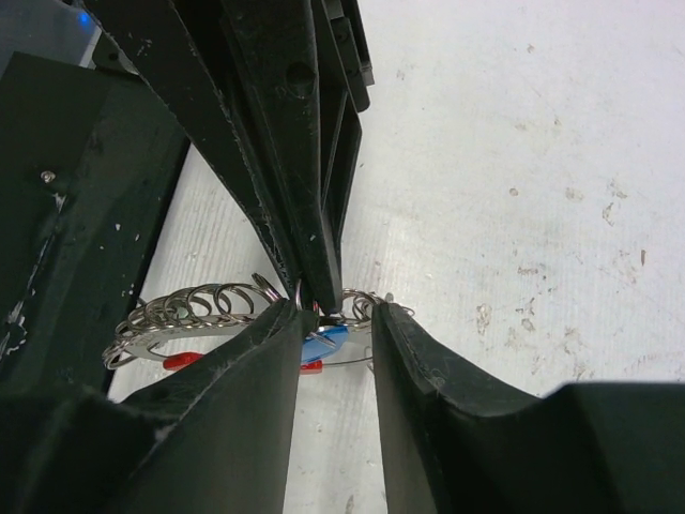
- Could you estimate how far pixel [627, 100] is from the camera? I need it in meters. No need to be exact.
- Somewhere near 0.39 meters.
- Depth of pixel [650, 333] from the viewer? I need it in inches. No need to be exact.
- 13 inches.
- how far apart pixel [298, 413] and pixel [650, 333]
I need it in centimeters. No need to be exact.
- roughly 26 centimeters
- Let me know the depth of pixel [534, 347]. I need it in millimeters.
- It's roughly 319 millimeters from the lens.
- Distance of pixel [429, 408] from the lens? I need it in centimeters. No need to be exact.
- Around 7 centimeters.
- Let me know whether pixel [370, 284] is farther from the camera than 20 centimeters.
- yes
